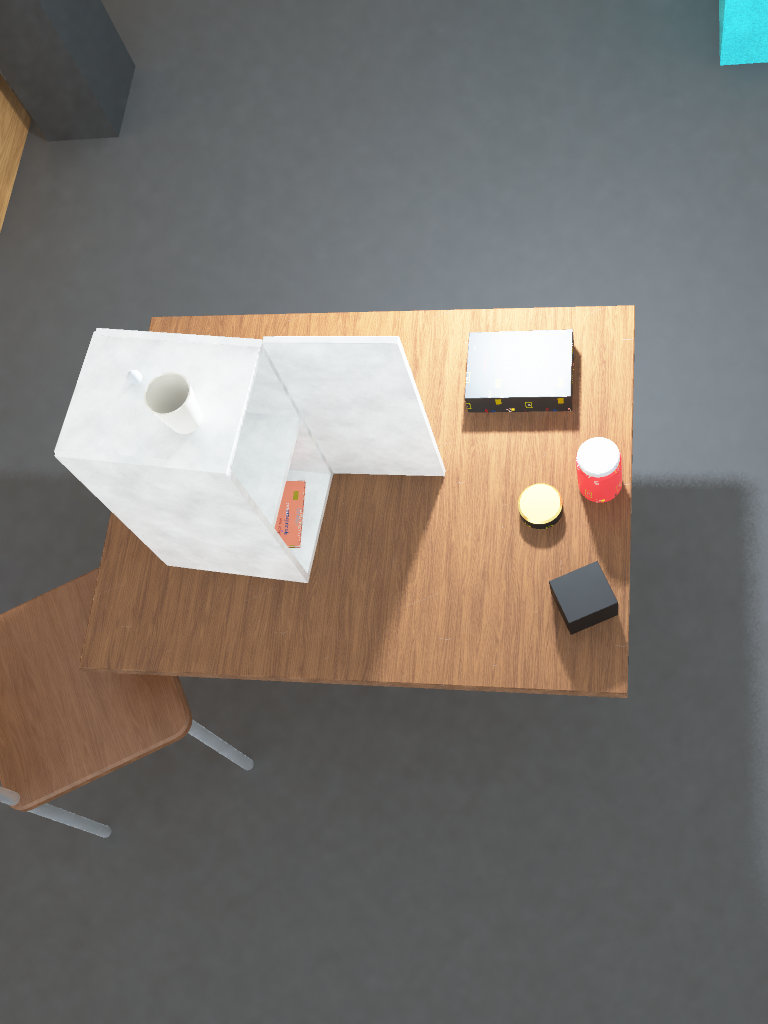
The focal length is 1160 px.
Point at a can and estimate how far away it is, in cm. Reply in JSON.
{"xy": [540, 506], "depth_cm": 220.4}
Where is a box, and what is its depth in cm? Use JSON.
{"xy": [584, 597], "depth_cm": 207.8}
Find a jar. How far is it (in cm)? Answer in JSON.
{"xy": [599, 470], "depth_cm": 211.0}
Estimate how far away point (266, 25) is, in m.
3.761
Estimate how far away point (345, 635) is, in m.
2.216
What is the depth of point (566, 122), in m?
3.363
